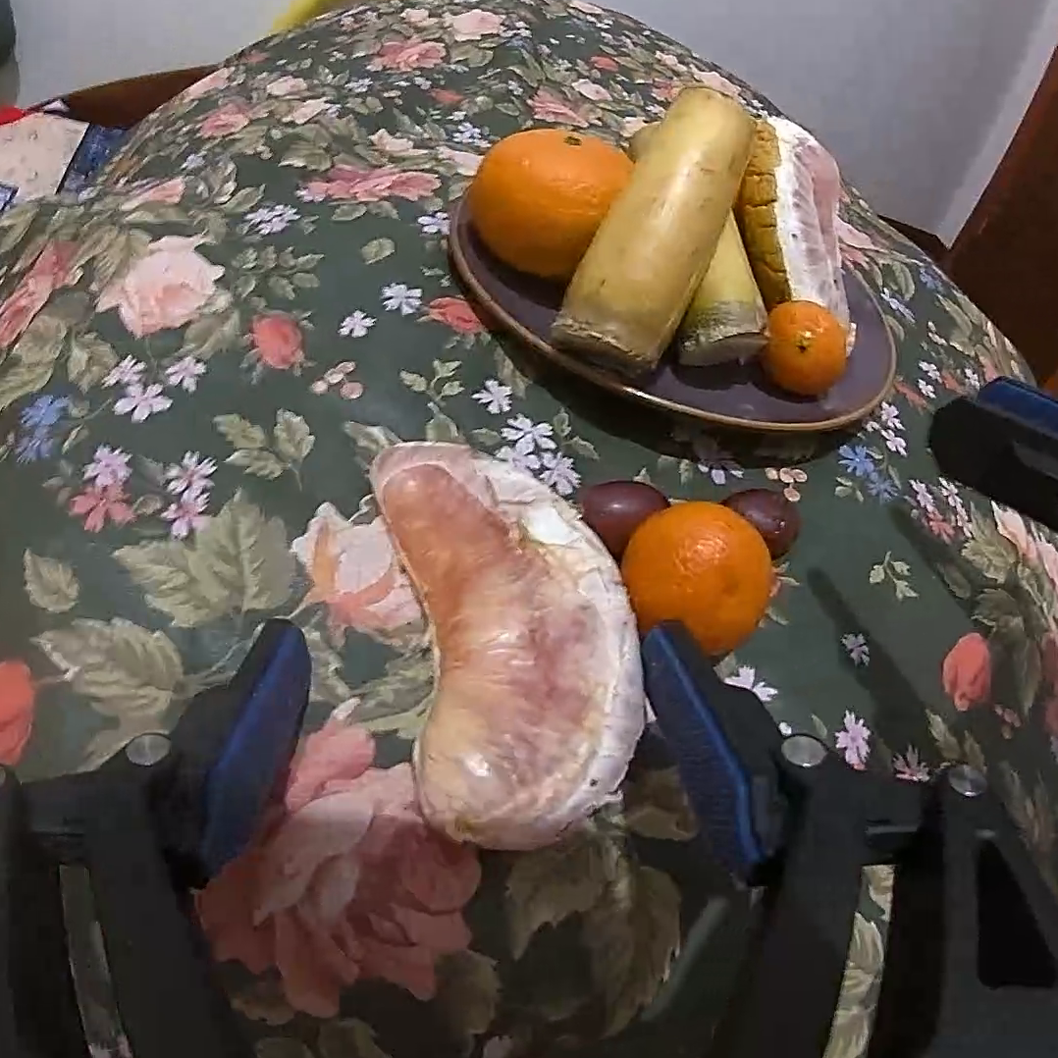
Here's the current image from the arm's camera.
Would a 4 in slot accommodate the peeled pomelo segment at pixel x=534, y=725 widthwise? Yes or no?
Yes.
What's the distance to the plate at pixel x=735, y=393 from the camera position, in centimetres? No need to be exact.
Approx. 20 cm.
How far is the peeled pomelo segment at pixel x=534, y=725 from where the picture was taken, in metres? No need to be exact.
Approx. 0.10 m.
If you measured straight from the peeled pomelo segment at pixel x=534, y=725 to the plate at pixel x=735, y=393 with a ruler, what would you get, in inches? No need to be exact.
Approx. 6 in.
